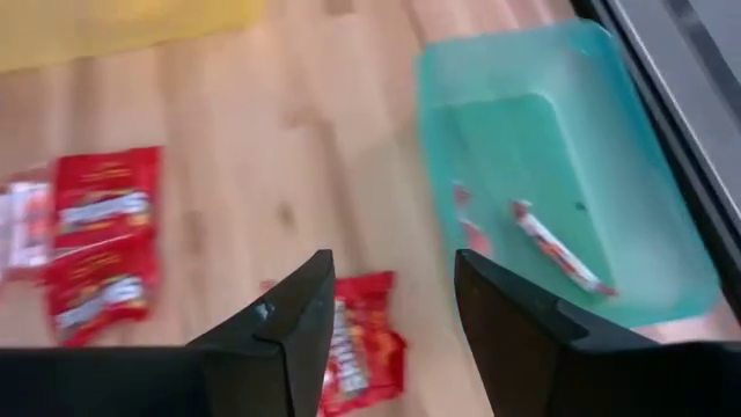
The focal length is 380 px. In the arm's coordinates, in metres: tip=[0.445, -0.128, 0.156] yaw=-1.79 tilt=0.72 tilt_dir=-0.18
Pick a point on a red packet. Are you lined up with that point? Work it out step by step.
Red packet: at (360, 343)
Going straight down, the gripper lands at: (393, 316)
Offset right in the image ≈ -0.021 m
Offset up in the image ≈ -0.017 m
Image right, in the arm's axes = (cos(yaw), sin(yaw)) = (cos(-1.79), sin(-1.79)) = (-0.217, -0.976)
Image up, in the arm's axes = (-sin(yaw), cos(yaw)) = (0.976, -0.217)
Move = offset right × image right + offset up × image up = -0.021 × (-0.217, -0.976) + (-0.017) × (0.976, -0.217) = (-0.012, 0.024) m
New position = tip + move = (0.445, -0.128) + (-0.012, 0.024) = (0.433, -0.104) m
Length of the move = √((-0.012)² + 0.024²) = 0.027 m
Lined up (within 0.02 m)? 0.027 ≥ 0.02, so no
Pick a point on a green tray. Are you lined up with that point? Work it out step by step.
Green tray: at (556, 174)
Going straight down, the gripper lands at: (393, 316)
Offset right in the image ≈ 0.123 m
Offset up in the image ≈ 0.101 m
Image right, in the arm's axes = (cos(yaw), sin(yaw)) = (cos(-1.79), sin(-1.79)) = (-0.217, -0.976)
Image up, in the arm's axes = (-sin(yaw), cos(yaw)) = (0.976, -0.217)
Move = offset right × image right + offset up × image up = 0.123 × (-0.217, -0.976) + 0.101 × (0.976, -0.217) = (0.072, -0.142) m
New position = tip + move = (0.445, -0.128) + (0.072, -0.142) = (0.517, -0.270) m
Length of the move = √(0.072² + (-0.142)²) = 0.159 m
Lined up (within 0.02 m)? 0.159 ≥ 0.02, so no
